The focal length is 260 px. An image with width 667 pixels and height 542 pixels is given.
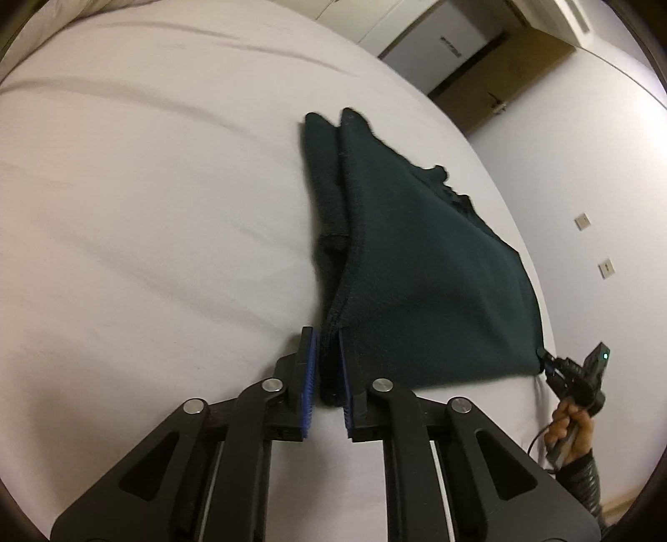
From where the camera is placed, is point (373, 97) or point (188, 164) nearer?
point (188, 164)

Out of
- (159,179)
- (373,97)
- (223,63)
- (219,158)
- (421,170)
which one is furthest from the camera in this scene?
(373,97)

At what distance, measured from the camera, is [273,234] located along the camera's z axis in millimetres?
143

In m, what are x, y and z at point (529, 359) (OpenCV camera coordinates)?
(0.265, 0.112, 0.245)

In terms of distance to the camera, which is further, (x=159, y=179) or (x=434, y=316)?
(x=434, y=316)

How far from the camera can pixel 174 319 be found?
9.3 centimetres

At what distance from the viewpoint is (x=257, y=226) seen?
138 millimetres

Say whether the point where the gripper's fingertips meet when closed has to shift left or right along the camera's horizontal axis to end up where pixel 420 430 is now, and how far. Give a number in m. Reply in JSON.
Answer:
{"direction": "right", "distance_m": 0.026}

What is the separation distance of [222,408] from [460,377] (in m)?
0.17

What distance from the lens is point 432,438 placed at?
6.6 cm

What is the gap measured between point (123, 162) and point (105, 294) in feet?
0.25

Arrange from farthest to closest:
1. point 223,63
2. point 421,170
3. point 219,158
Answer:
point 421,170 → point 223,63 → point 219,158

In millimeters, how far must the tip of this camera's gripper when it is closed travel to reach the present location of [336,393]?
29

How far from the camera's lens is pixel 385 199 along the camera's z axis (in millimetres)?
185

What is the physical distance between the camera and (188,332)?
0.09m

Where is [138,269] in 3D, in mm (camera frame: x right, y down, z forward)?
(-81, -2, 90)

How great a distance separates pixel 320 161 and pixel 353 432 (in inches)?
6.98

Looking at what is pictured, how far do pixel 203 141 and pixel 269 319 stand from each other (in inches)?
4.79

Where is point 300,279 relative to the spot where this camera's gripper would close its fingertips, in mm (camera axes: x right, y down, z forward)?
(-13, -31, 9)

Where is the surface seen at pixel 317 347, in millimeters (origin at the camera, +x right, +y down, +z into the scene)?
(-4, 34, 116)

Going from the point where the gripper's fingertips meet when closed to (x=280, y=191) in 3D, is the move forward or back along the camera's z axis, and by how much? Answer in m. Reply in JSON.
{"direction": "forward", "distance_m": 0.029}

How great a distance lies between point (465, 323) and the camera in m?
0.19

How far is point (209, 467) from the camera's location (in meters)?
0.05

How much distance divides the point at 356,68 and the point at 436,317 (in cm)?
57.6

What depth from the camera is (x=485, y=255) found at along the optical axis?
0.879 ft

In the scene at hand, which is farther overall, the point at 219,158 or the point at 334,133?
the point at 334,133

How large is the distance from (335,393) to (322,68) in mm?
443
